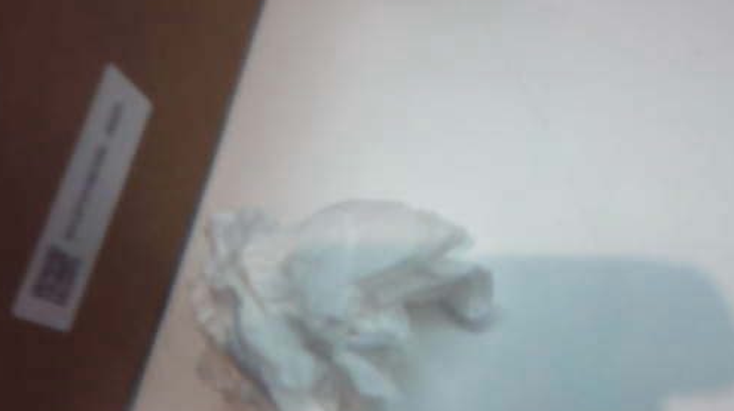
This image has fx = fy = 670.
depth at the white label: 4 inches.
